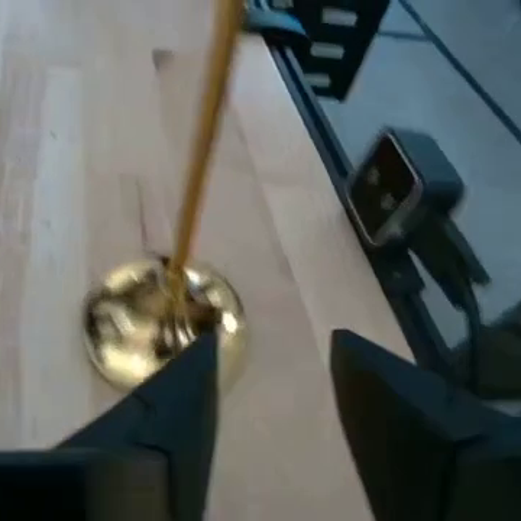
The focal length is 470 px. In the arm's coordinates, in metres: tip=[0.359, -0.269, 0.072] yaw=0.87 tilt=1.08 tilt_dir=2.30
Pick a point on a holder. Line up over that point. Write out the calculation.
Holder: at (162, 319)
Going straight down, the gripper lands at: (206, 453)
Gap right in the image ≈ -0.021 m
Gap up in the image ≈ 0.044 m
Image right, in the arm's axes = (cos(yaw), sin(yaw)) = (cos(0.87), sin(0.87)) = (0.645, 0.764)
Image up, in the arm's axes = (-sin(yaw), cos(yaw)) = (-0.764, 0.645)
Move = gap right × image right + gap up × image up = -0.021 × (0.645, 0.764) + 0.044 × (-0.764, 0.645) = (-0.047, 0.012) m
Target = tip + move = (0.359, -0.269) + (-0.047, 0.012) = (0.312, -0.257) m
Length of the move = √((-0.047)² + 0.012²) = 0.049 m
Lined up to begin with (within 0.02 m)? 0.049 ≥ 0.02, so no
